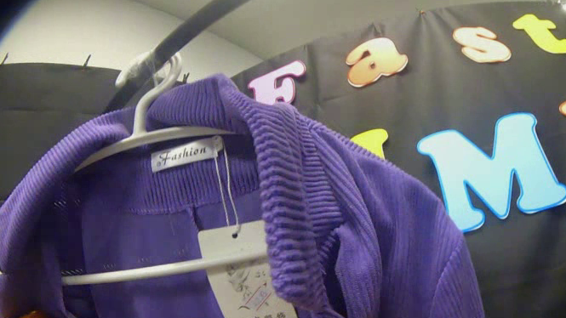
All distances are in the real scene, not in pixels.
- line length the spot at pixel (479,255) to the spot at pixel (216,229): 55.8 centimeters.
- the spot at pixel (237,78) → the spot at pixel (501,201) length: 119.7 centimeters.
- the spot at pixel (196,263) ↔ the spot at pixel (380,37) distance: 103.8 centimeters.
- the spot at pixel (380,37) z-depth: 89.8 centimeters.
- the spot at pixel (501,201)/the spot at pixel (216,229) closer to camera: The spot at pixel (216,229).
